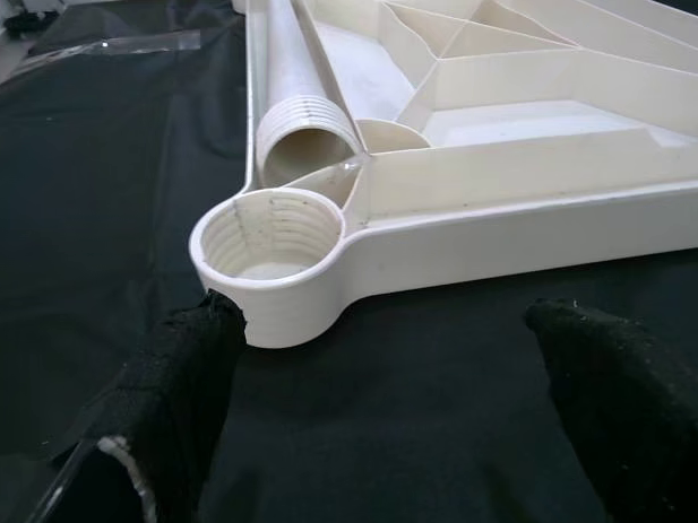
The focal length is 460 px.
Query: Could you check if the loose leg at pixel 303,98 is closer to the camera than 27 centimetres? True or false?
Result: true
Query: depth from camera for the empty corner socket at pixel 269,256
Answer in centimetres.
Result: Roughly 19.3 centimetres from the viewpoint.
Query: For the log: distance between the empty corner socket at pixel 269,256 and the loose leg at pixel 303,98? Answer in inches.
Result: Looks like 2.8 inches.
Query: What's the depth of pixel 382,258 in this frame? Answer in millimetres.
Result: Approximately 167 millimetres.
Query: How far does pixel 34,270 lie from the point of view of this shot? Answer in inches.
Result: That's 8.1 inches.
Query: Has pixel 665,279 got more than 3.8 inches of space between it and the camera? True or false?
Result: true
